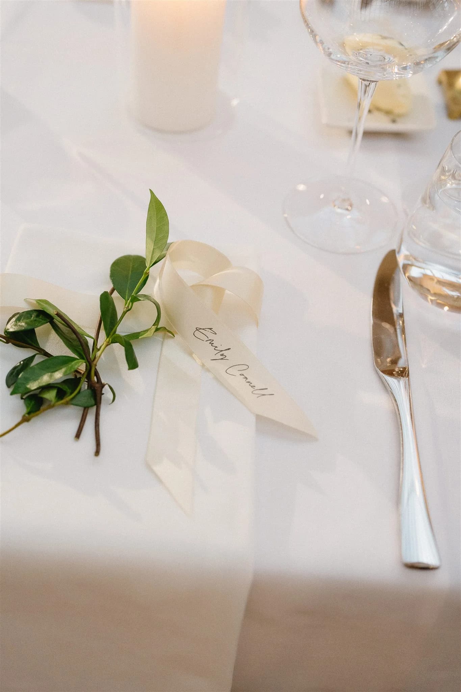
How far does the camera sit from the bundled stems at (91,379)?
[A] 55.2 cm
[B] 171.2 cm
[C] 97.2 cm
A
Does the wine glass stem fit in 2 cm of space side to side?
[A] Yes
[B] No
A
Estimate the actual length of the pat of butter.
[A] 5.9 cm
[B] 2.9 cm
A
